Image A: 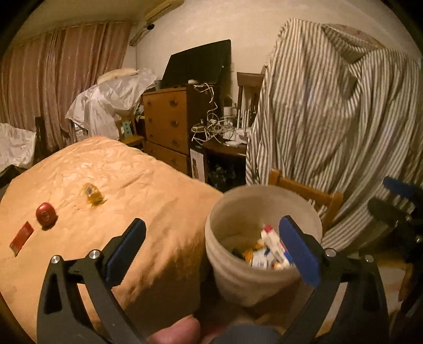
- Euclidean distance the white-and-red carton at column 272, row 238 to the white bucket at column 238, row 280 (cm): 18
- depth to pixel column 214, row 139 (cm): 111
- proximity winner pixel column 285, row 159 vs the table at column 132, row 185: table at column 132, row 185
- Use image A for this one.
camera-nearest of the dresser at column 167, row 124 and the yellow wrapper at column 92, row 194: yellow wrapper
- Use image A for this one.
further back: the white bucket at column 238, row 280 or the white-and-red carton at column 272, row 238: white-and-red carton
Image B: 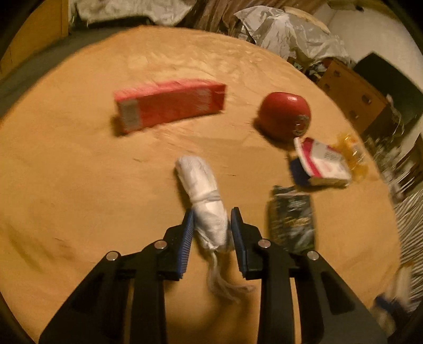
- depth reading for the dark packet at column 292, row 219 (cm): 12
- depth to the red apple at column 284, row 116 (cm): 17
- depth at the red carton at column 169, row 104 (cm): 15
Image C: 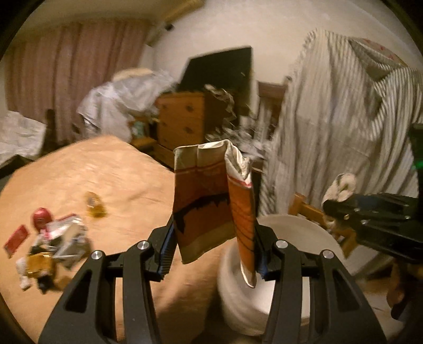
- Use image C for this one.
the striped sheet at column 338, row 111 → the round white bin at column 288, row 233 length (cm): 57
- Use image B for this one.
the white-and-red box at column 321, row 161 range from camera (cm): 17
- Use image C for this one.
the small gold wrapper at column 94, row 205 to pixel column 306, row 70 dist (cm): 98
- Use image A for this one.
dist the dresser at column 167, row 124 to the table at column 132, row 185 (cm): 110
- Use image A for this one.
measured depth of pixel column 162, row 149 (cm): 162
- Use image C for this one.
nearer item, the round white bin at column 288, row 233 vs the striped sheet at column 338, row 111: round white bin
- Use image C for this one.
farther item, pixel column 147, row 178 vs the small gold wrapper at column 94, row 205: pixel column 147, row 178
